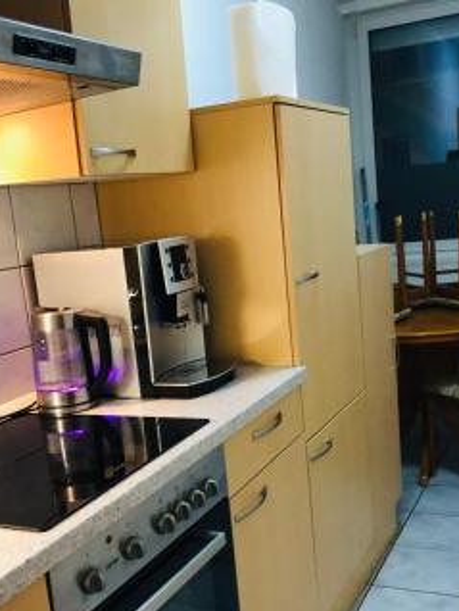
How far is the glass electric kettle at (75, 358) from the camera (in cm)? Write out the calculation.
Opposite edges: (68, 308), (68, 410)
Real size ≈ 23.3 cm
Size in pixels = 410 − 308 = 102 px
Focal length ≈ 770 px
Distance from the camera = focal length × real size / size in pixels = 770 × 23.3 / 102 = 175.9 cm
